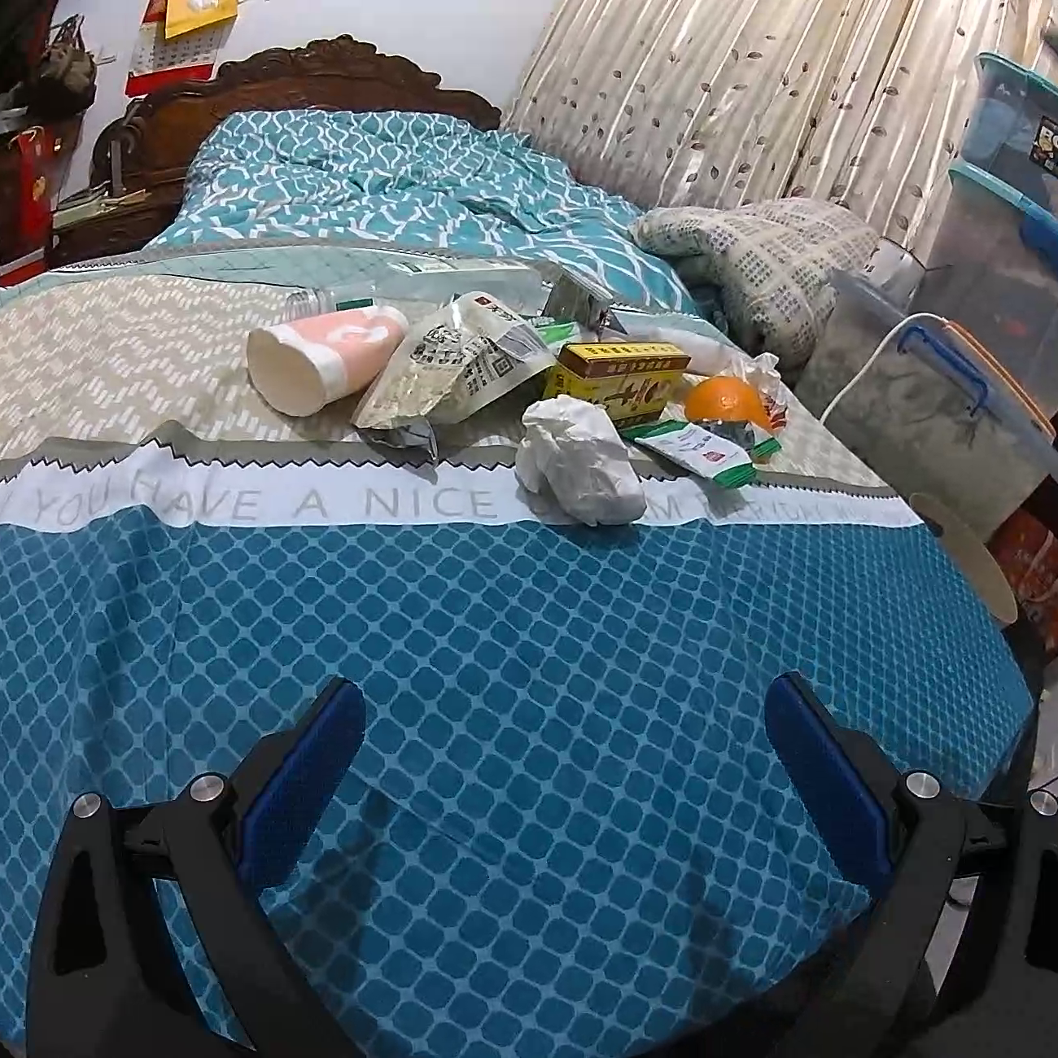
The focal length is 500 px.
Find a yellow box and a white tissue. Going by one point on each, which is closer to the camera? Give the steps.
Yellow box: at (629, 380), depth ≈ 29.6 cm
White tissue: at (570, 449), depth ≈ 21.5 cm
Compare the depths: 21.5 < 29.6
Answer: white tissue
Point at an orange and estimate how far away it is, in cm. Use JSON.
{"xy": [724, 398], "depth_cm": 37.3}
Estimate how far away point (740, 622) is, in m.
0.234
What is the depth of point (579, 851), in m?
0.136
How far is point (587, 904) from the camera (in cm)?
12.4
